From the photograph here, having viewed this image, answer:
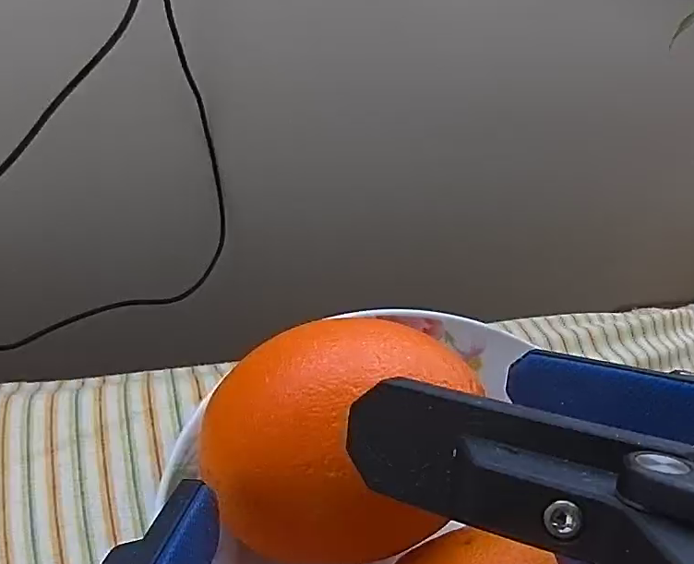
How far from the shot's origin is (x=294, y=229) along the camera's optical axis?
42.8cm

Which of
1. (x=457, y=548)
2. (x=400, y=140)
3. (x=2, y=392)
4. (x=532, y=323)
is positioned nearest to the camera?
(x=457, y=548)

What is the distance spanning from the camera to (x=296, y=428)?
0.120 meters

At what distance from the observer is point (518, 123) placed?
415 mm

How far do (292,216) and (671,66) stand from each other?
34.8 cm

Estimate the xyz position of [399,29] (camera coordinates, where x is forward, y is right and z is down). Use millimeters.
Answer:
(330, 30, -159)

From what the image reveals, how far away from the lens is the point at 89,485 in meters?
0.168

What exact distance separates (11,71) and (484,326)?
0.919 feet

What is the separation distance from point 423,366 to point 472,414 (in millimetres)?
51

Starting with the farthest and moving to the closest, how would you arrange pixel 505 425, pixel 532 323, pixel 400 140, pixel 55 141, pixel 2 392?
1. pixel 400 140
2. pixel 55 141
3. pixel 532 323
4. pixel 2 392
5. pixel 505 425

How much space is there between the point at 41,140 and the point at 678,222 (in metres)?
0.648

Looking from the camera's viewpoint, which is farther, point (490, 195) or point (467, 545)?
point (490, 195)

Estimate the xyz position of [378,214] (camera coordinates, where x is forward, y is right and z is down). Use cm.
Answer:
(44.5, 2.5, -5.3)

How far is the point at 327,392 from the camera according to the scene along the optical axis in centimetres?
12.3

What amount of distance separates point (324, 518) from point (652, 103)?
47.3cm

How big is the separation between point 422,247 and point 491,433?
1.365ft

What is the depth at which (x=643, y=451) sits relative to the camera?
0.202 feet

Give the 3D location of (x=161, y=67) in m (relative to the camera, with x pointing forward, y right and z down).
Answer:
(0.300, -0.108, -0.125)

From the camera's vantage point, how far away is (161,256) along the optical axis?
399 millimetres

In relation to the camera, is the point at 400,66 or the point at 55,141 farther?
the point at 400,66

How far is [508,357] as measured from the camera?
0.689 ft

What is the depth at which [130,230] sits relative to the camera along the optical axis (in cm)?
37.4

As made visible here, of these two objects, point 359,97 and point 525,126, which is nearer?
point 359,97
